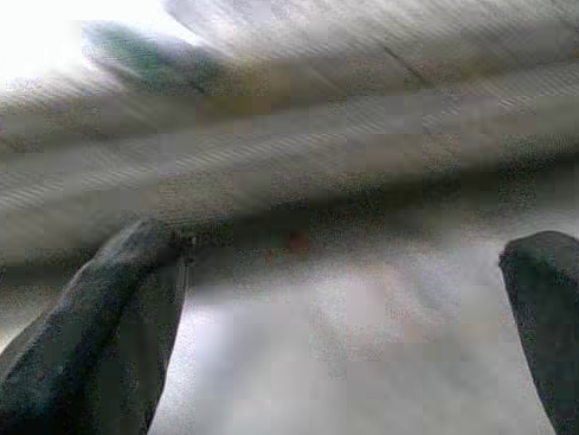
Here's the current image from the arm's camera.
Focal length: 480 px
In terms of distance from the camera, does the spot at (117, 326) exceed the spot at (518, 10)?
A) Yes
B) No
B
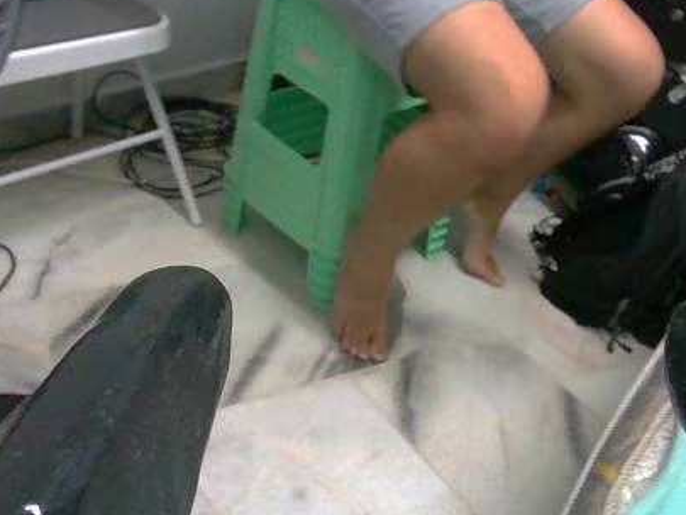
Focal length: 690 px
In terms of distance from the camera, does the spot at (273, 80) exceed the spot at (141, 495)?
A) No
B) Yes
B
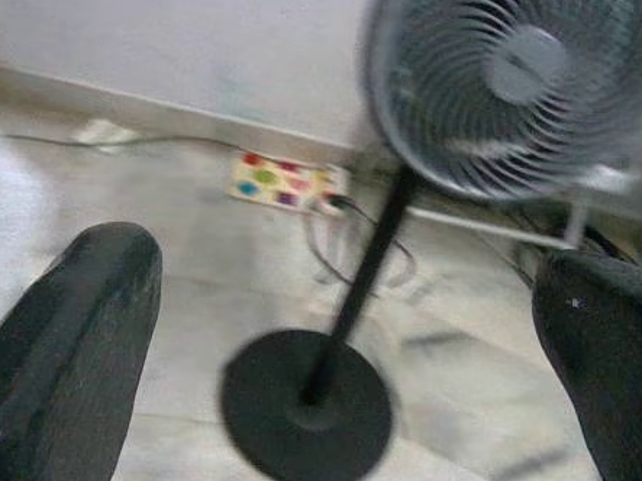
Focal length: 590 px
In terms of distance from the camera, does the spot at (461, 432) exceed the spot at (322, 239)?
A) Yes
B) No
B
